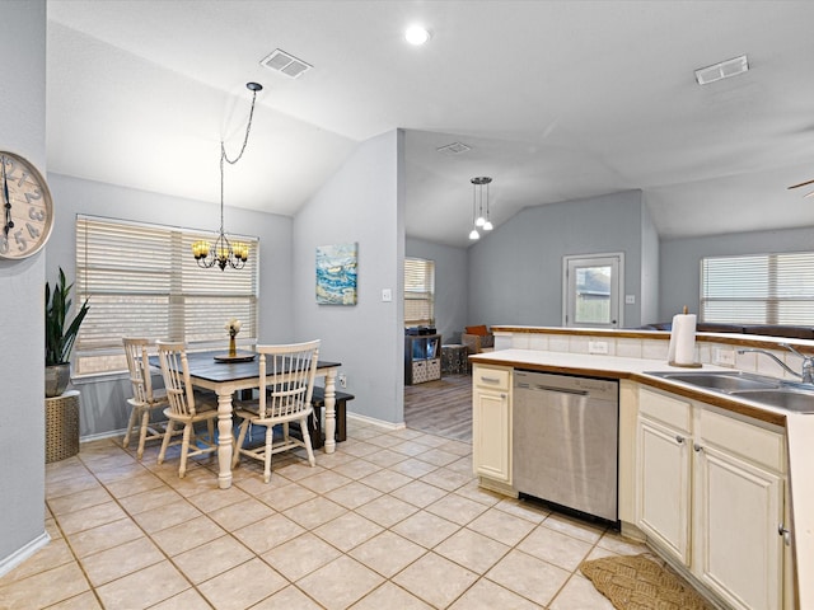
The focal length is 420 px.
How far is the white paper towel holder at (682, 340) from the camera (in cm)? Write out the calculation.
Opposite edges: (684, 306), (690, 367)
True span ≈ 34.4 cm
Span in the image = √((690 − 684)² + (367 − 306)²) = 61 px
Distance from the camera = focal length × true span ÷ span in the image = 420 × 34.4 ÷ 61 = 236.9 cm
